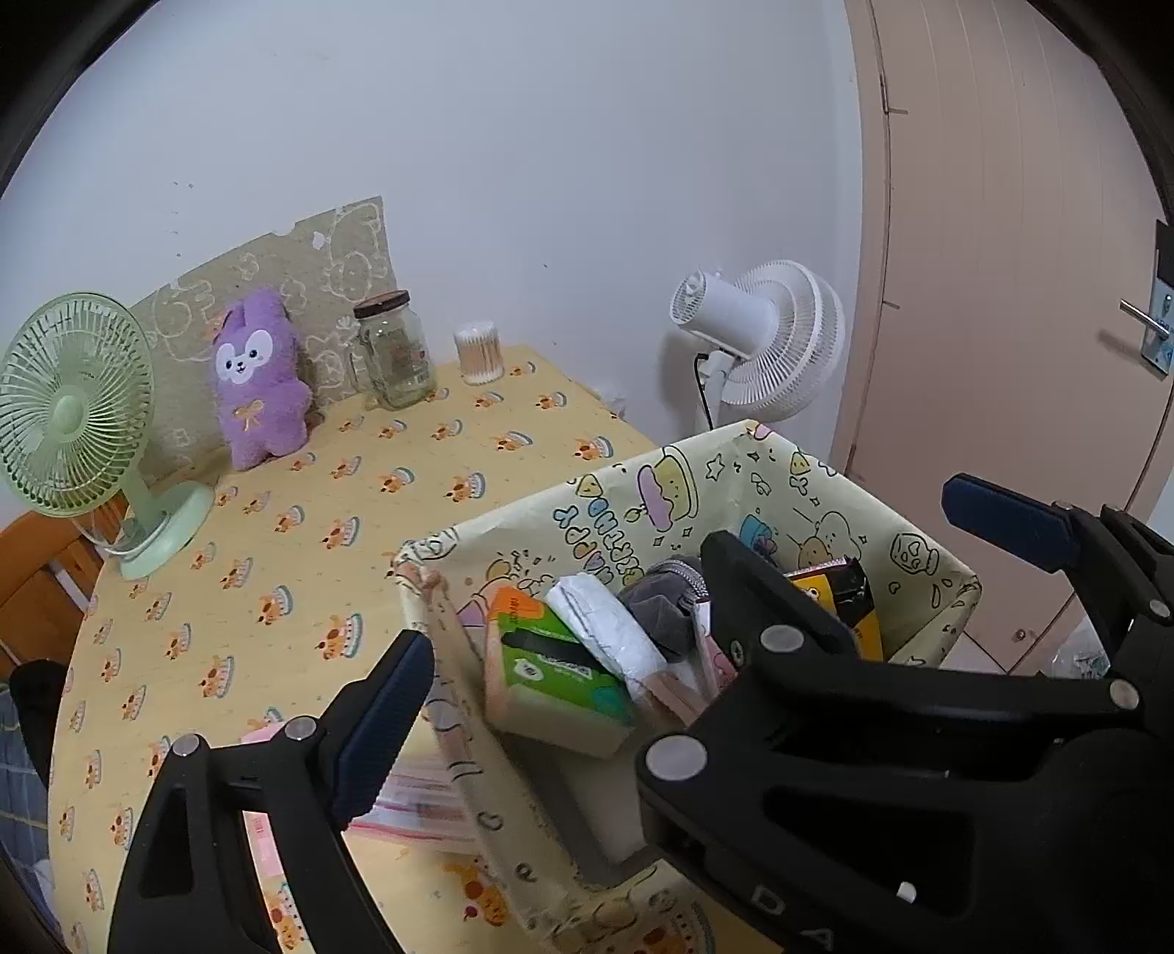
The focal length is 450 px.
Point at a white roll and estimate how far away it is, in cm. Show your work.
Position in the image: (602, 624)
Edges: (561, 577), (650, 676)
Size in pixels = √((650 − 561)² + (676 − 577)²) = 133 px
Real size ≈ 5.5 cm
Depth = focal length × real size / size in pixels = 450 × 5.5 / 133 = 18.6 cm
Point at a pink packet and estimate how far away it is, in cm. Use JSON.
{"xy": [412, 793], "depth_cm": 16.6}
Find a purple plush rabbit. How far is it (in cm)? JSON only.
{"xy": [257, 382], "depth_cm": 42.3}
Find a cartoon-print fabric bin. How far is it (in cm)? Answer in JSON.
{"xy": [734, 478], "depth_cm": 24.4}
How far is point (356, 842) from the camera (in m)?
0.158
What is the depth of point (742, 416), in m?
0.715
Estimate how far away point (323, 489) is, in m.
0.402
